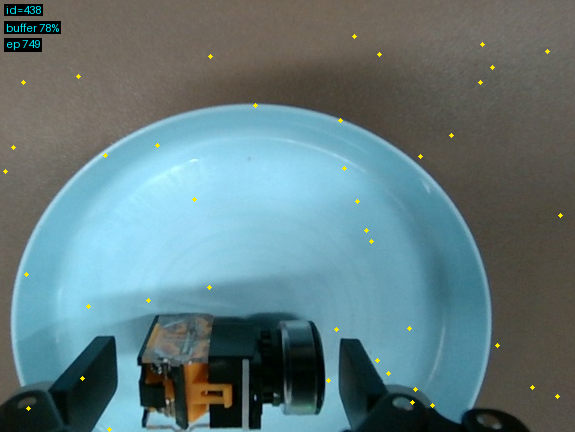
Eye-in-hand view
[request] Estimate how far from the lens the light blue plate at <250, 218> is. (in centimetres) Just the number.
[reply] 15.7
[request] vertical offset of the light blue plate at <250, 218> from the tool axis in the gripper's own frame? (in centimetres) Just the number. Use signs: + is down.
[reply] -6.0
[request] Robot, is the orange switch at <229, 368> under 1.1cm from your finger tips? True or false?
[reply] false
